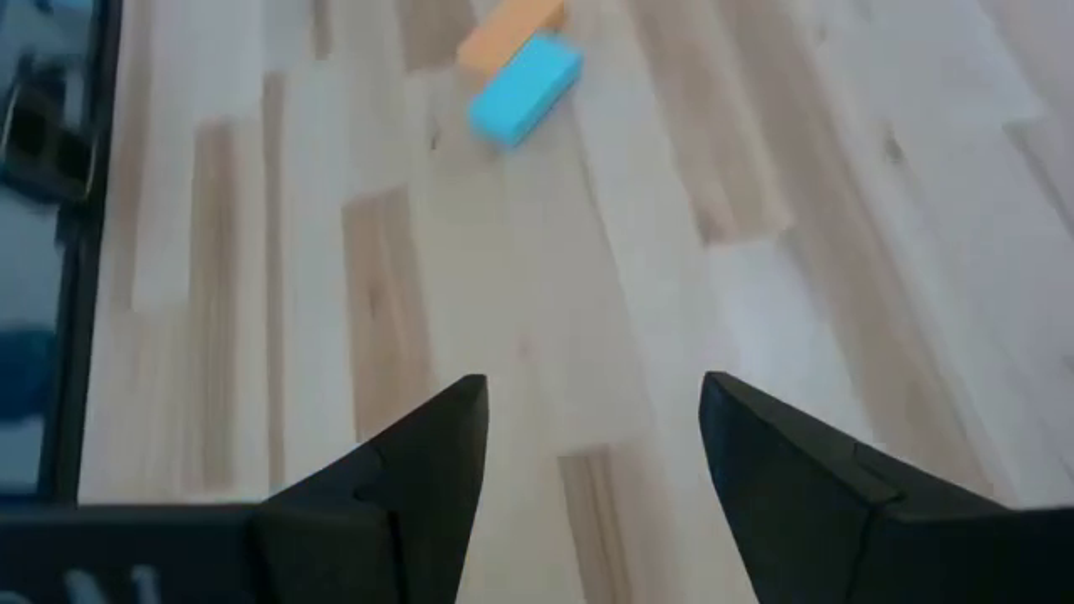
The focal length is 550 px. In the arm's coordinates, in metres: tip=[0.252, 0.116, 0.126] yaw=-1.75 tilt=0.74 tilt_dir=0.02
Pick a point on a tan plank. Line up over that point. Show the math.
Tan plank: at (390, 333)
Going straight down, the gripper lands at: (624, 458)
Offset right in the picture: about -0.111 m
Offset up in the picture: about 0.060 m
Picture right, in the arm's axes = (cos(yaw), sin(yaw)) = (cos(-1.75), sin(-1.75)) = (-0.178, -0.984)
Picture up, in the arm's axes = (-sin(yaw), cos(yaw)) = (0.984, -0.178)
Move = offset right * picture right + offset up * picture up = -0.111 * (-0.178, -0.984) + 0.060 * (0.984, -0.178) = (0.079, 0.099) m
New position = tip + move = (0.252, 0.116) + (0.079, 0.099) = (0.331, 0.215) m
Distance to move = sqrt(0.079^2 + 0.099^2) = 0.127 m
Already lined up (within 0.02 m)? 0.127 >= 0.02, so no
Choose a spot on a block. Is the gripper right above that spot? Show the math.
Block: at (531, 83)
Going straight down, the gripper lands at: (624, 458)
Offset right in the picture: about -0.039 m
Offset up in the picture: about 0.190 m
Picture right, in the arm's axes = (cos(yaw), sin(yaw)) = (cos(-1.75), sin(-1.75)) = (-0.178, -0.984)
Picture up, in the arm's axes = (-sin(yaw), cos(yaw)) = (0.984, -0.178)
Move = offset right * picture right + offset up * picture up = -0.039 * (-0.178, -0.984) + 0.190 * (0.984, -0.178) = (0.194, 0.005) m
New position = tip + move = (0.252, 0.116) + (0.194, 0.005) = (0.446, 0.121) m
Distance to move = sqrt(0.194^2 + 0.005^2) = 0.194 m
Lined up (within 0.02 m)? 0.194 >= 0.02, so no
